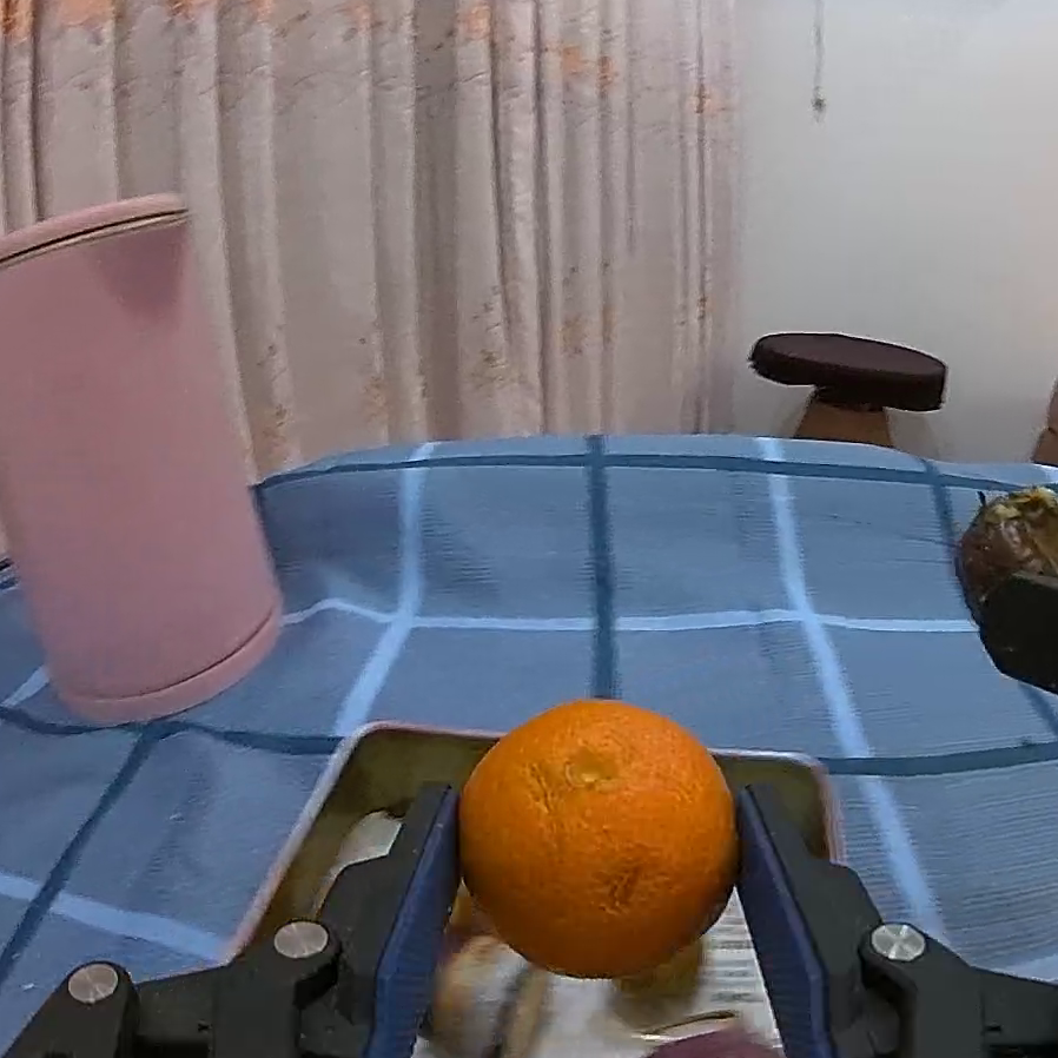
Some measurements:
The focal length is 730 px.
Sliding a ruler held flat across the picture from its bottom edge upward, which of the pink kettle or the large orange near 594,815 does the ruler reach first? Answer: the large orange
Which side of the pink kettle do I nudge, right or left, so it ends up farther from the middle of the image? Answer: right
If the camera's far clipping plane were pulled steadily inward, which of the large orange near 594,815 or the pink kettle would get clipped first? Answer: the pink kettle
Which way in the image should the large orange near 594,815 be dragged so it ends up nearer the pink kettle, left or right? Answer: left
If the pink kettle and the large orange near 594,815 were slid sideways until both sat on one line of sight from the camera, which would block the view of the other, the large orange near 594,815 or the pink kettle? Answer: the large orange
